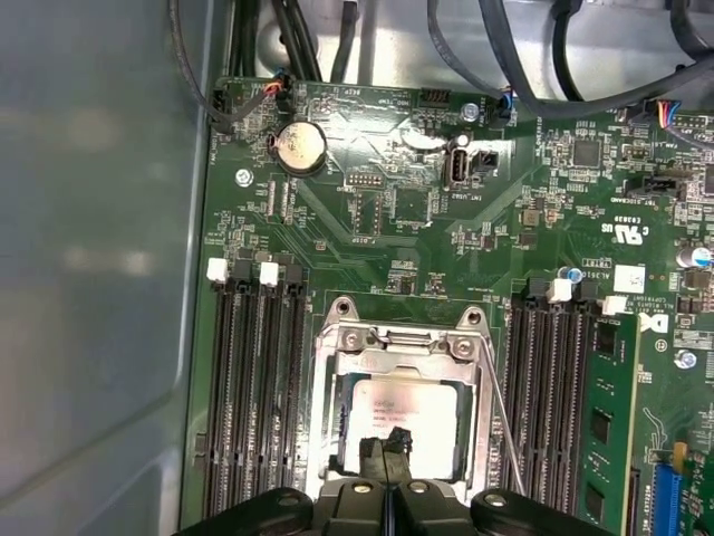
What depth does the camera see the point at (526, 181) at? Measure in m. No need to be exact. 0.19 m
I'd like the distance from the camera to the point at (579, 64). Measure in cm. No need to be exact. 21 cm
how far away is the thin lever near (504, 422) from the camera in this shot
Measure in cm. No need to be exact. 19 cm
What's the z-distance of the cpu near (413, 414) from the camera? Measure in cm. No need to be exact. 18 cm
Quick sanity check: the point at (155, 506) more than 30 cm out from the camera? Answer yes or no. no
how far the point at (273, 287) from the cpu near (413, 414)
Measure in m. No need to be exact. 0.08 m
